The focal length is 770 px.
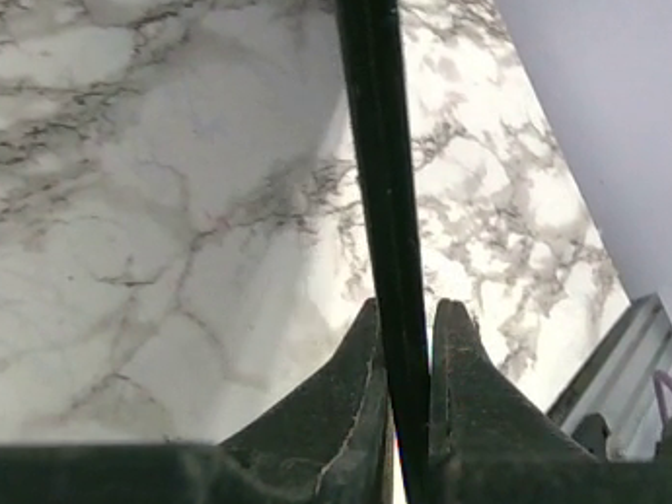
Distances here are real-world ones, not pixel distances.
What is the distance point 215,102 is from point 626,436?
412mm

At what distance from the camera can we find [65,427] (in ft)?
0.955

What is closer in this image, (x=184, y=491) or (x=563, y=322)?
(x=184, y=491)

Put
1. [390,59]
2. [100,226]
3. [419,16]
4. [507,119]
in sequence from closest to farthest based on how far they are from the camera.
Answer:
[390,59] < [100,226] < [419,16] < [507,119]

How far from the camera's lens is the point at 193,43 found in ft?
1.293

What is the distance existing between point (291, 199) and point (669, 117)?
0.410 m

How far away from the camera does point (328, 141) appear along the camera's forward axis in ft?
1.464

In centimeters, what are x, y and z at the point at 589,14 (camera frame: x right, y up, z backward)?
(22.8, 21.5, -65.7)

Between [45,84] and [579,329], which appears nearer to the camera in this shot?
[45,84]

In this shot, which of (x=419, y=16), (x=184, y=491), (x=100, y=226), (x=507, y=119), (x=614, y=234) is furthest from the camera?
(x=614, y=234)

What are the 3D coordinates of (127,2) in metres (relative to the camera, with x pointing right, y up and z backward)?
(-0.097, 0.117, -0.372)

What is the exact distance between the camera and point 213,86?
0.395 meters

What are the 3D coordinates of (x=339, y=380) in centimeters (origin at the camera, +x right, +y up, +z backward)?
(0.1, -1.7, -10.3)

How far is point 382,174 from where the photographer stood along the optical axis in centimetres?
7.9

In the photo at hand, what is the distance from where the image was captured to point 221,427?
336 mm

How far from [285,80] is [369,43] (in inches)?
14.82

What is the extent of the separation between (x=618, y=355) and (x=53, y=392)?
47.5 centimetres

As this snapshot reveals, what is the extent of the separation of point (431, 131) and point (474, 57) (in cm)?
12.2

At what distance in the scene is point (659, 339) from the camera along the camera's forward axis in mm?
692

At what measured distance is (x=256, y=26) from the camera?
43.3cm

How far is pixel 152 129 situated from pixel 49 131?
49mm

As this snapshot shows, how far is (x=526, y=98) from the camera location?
0.663 meters
